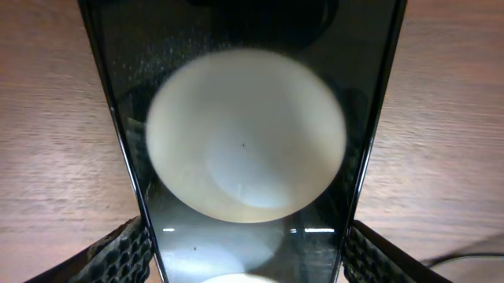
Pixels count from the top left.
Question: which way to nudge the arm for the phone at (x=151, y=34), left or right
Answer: Left.

